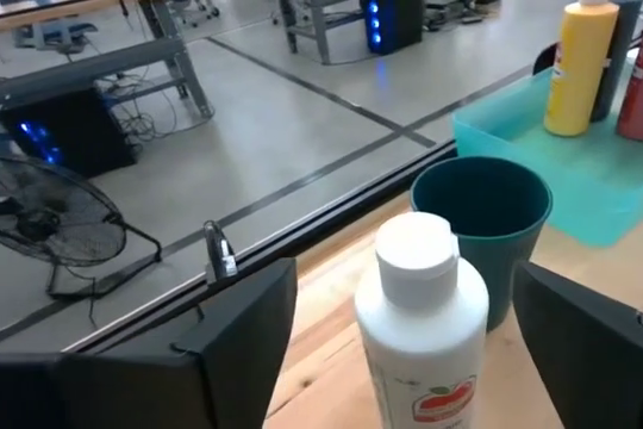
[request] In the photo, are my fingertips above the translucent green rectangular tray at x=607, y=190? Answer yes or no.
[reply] no
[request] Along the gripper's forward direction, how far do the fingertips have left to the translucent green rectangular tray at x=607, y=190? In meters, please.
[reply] 0.173m
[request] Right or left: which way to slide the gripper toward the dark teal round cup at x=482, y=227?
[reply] right
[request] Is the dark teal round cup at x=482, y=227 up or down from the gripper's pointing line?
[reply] down
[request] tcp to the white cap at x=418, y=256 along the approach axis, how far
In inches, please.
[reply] 0.4in
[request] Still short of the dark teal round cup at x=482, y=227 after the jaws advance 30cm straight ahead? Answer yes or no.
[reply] no
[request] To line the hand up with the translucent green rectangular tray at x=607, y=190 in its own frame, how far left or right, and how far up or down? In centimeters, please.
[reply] right 16.1cm, down 2.1cm
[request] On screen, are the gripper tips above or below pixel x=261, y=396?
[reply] above
